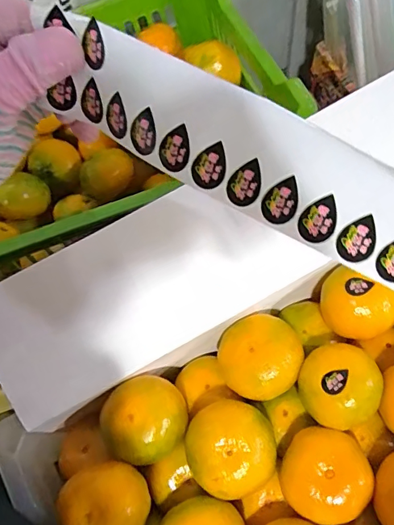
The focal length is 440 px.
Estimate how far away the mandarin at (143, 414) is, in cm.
35.9
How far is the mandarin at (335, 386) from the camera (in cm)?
35.4
